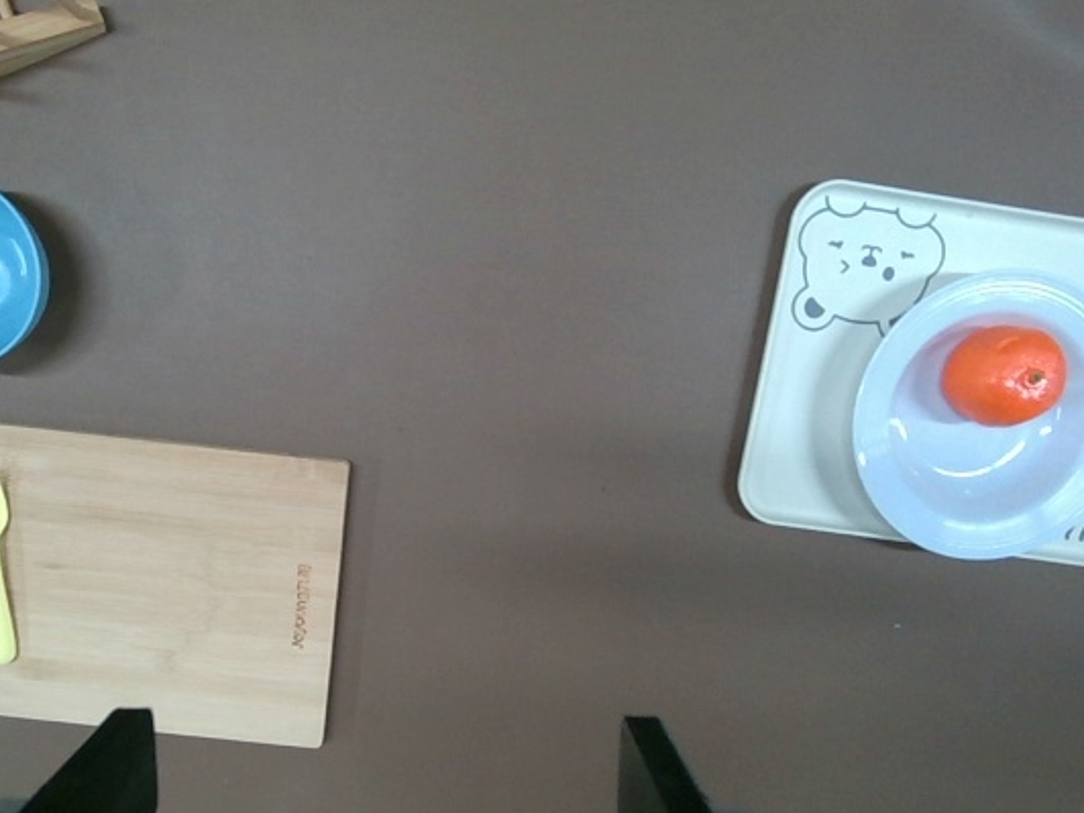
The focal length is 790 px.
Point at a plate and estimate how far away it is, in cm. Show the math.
Location: (972, 492)
Endpoints: (967, 278), (967, 557)
Size in pixels = 557 − 278 = 279 px
Real size ≈ 21.6 cm
Distance from the camera = focal length × real size / size in pixels = 790 × 21.6 / 279 = 61.2 cm
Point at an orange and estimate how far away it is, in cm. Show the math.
Location: (1005, 375)
Endpoints: (1004, 327), (1004, 424)
Size in pixels = 424 − 327 = 97 px
Real size ≈ 7.1 cm
Distance from the camera = focal length × real size / size in pixels = 790 × 7.1 / 97 = 57.8 cm
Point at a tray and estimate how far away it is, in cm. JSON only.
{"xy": [869, 247], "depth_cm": 59.9}
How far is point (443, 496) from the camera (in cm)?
62.3
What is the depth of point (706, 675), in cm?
65.1
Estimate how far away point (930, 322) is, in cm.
60.5
